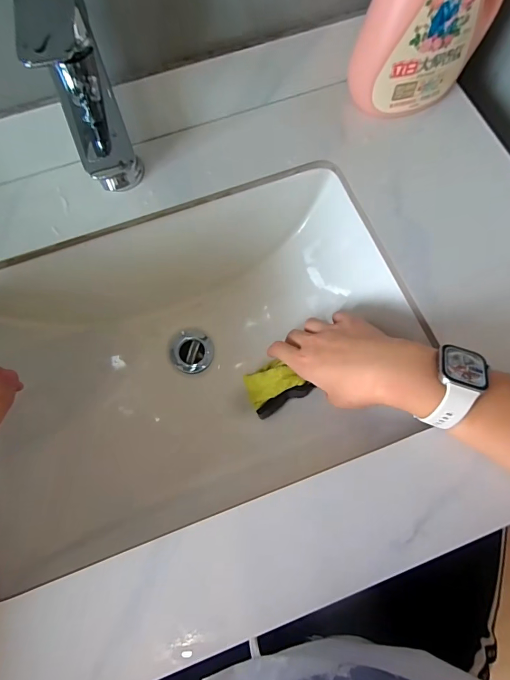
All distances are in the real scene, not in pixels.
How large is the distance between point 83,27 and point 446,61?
342 millimetres

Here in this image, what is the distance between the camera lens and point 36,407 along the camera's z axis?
357 mm

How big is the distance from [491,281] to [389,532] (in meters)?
0.257

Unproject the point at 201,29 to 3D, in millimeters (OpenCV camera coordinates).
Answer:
(-50, -282, 380)

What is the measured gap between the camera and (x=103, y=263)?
485 mm

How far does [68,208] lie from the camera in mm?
406

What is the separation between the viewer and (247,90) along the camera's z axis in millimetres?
432

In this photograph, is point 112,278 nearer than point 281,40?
No

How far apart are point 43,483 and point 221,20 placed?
45.5 centimetres

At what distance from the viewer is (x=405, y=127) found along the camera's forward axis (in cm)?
44.9

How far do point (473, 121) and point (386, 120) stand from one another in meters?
0.096

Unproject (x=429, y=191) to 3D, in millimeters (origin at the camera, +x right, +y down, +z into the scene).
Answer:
(180, -149, 411)

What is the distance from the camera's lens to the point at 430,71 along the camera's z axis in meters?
0.417

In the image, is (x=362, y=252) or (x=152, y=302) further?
(x=152, y=302)

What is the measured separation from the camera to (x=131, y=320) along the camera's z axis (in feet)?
1.689

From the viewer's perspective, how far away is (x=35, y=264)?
0.441 metres

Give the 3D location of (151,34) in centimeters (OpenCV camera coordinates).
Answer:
(-9.3, -26.8, 36.8)

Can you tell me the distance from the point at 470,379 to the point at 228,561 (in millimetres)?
230

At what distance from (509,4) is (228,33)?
32.7 cm

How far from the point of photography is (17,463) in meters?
0.322

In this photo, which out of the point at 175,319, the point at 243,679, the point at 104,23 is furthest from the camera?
the point at 175,319

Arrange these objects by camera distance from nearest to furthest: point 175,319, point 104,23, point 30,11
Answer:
point 30,11 < point 104,23 < point 175,319

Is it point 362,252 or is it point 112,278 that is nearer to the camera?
point 362,252
